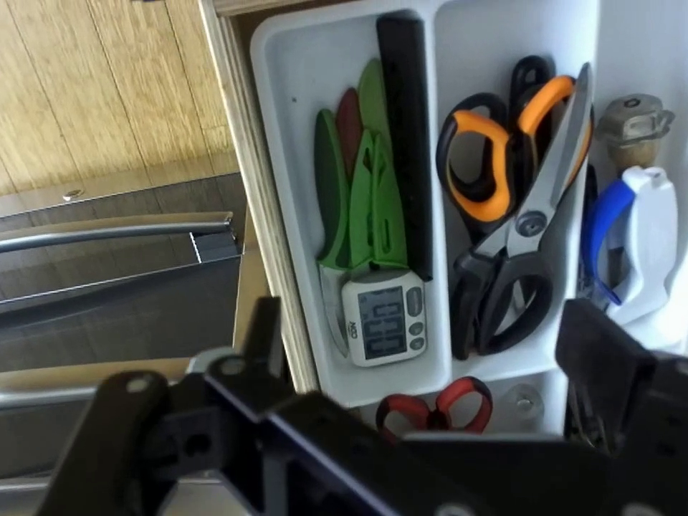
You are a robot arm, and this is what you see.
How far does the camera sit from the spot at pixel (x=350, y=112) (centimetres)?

around 33.8cm

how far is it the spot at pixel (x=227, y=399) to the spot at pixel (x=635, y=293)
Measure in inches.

around 15.1in

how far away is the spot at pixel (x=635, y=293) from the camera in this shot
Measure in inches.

around 15.9in

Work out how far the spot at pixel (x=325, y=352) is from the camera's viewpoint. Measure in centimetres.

around 38.0cm

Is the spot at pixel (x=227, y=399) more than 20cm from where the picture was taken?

no

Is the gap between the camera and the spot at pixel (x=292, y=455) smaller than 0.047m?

no

